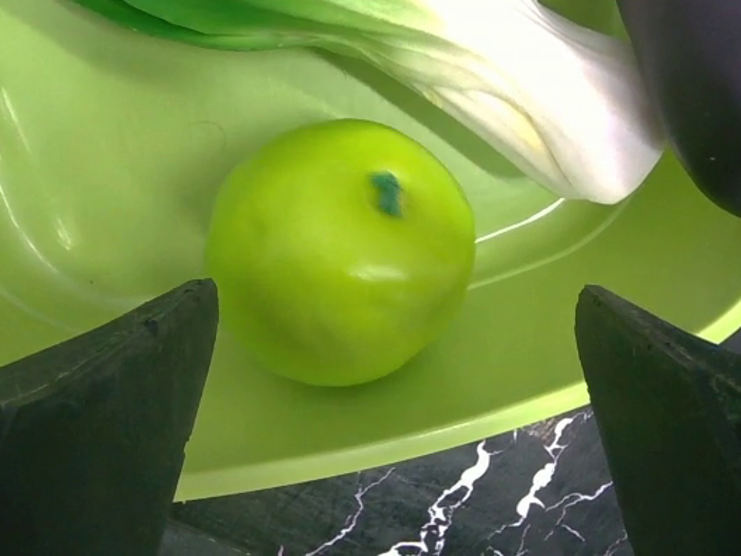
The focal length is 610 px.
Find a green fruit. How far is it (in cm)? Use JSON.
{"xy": [341, 240], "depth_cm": 15.7}
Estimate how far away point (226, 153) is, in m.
0.213
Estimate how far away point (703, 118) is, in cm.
15.5
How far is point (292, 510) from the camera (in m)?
0.254
